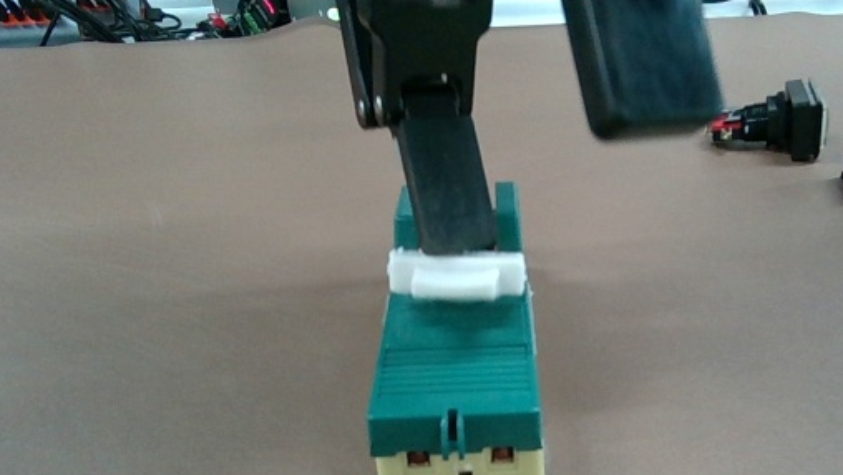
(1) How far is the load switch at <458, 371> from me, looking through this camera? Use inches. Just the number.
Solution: 6.7
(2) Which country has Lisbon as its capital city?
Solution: Portugal
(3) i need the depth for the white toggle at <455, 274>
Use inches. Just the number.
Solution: 7.1
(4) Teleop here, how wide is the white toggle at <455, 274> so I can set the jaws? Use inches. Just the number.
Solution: 0.5
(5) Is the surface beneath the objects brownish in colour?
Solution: Yes, it is brownish.
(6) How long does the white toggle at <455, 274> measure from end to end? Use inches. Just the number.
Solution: 1.6
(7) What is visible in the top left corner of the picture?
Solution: There is a cluster of dark cables and electronic parts in the top left corner.
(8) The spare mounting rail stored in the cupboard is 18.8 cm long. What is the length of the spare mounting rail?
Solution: 18.8 cm
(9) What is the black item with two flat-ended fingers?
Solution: A robotic gripper
